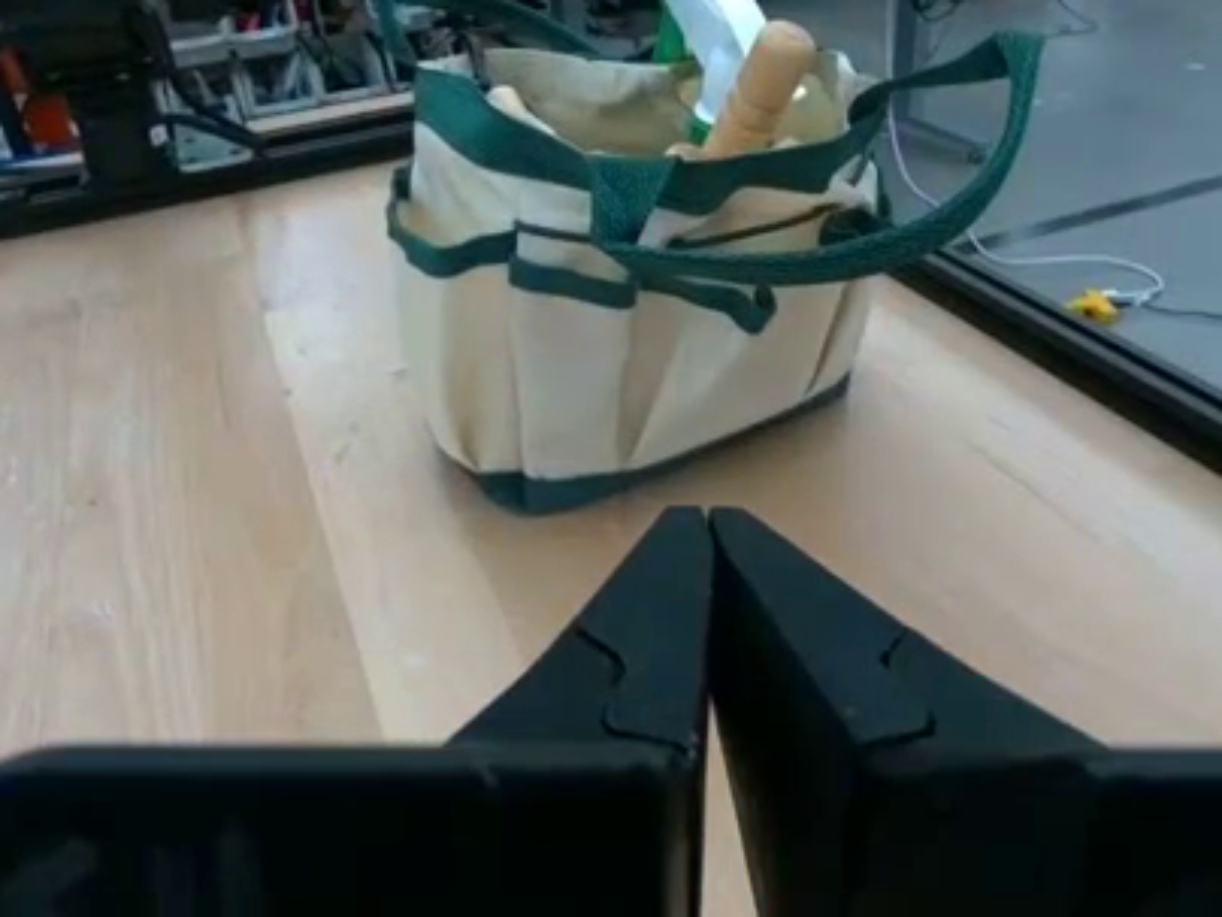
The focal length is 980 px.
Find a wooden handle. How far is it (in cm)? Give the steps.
Pixel: (775, 65)
Edges: (730, 154), (797, 26)
Size in the image = sqrt((797 - 730)^2 + (154 - 26)^2) = 144 px
True size ≈ 4.0 cm
Depth = focal length * true size / size in the image = 980 * 4.0 / 144 = 27.2 cm
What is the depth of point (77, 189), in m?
0.66
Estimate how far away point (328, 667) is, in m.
0.30
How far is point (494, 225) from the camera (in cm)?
30.0
